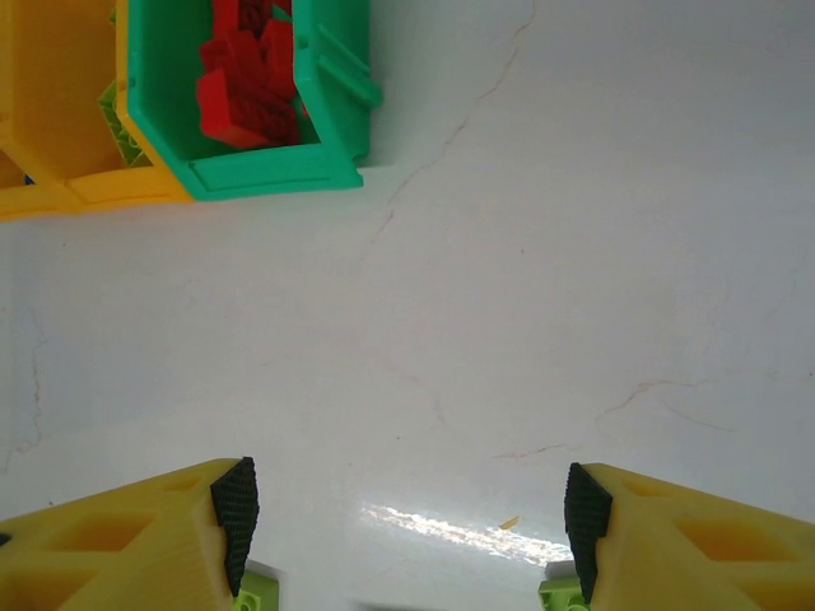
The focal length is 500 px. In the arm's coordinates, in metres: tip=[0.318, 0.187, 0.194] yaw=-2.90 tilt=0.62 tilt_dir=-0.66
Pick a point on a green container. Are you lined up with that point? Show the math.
Green container: at (338, 92)
Where the gripper would land if it went straight down: (553, 373)
Offset right in the picture ≈ -0.098 m
Offset up in the picture ≈ 0.143 m
Picture right, in the arm's axes = (cos(yaw), sin(yaw)) = (cos(-2.90), sin(-2.90)) = (-0.971, -0.239)
Picture up, in the arm's axes = (-sin(yaw), cos(yaw)) = (0.239, -0.971)
Move = offset right × picture right + offset up × picture up = -0.098 × (-0.971, -0.239) + 0.143 × (0.239, -0.971) = (0.129, -0.115) m
Goal = tip + move = (0.318, 0.187) + (0.129, -0.115) = (0.447, 0.072) m
Distance to move = √(0.129² + (-0.115)²) = 0.173 m
Lined up (within 0.02 m)? 0.173 ≥ 0.02, so no
